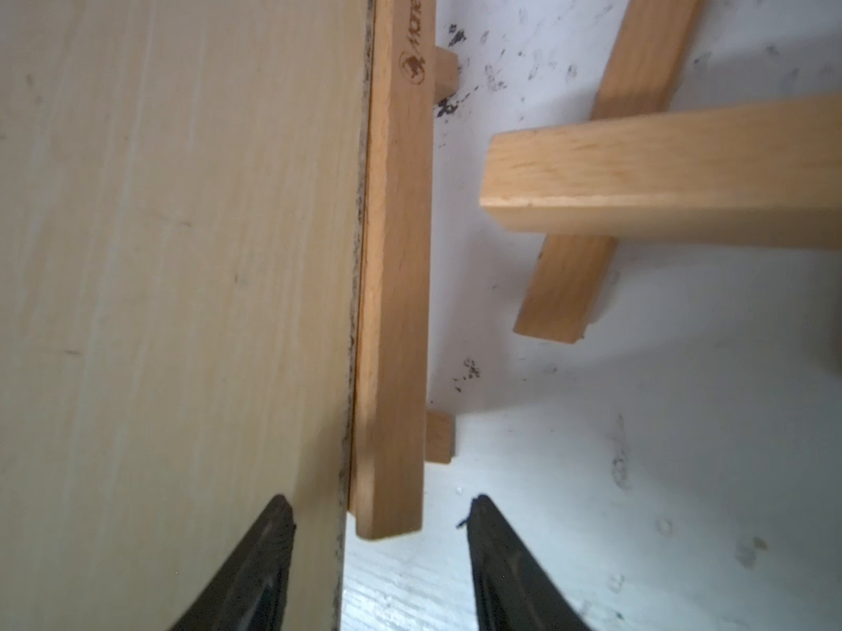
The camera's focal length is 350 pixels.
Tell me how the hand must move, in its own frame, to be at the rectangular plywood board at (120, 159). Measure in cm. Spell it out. seven centimetres to the left, then eight centimetres up, then three centimetres forward
